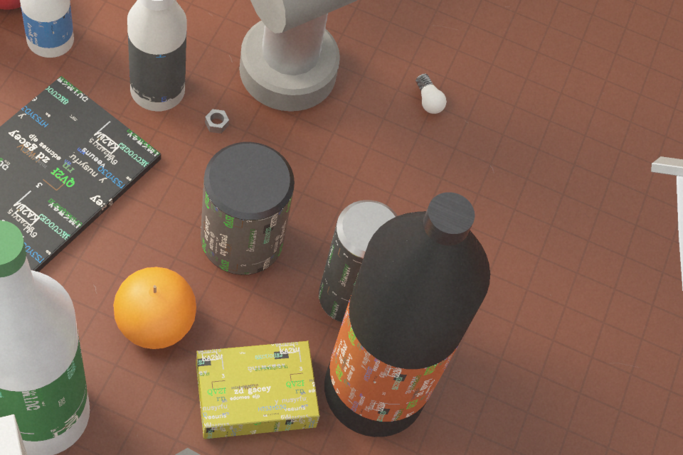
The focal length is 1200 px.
The box near (256, 389) sits 0.980 m from the camera.
To fit around the can near (245, 207), the fingers should spread 0.072 m.
The depth of the bulb is 1.151 m.
Measured across, the box near (256, 389) comes to 0.094 m.
The distance from the camera to the can near (245, 207) is 0.967 m.
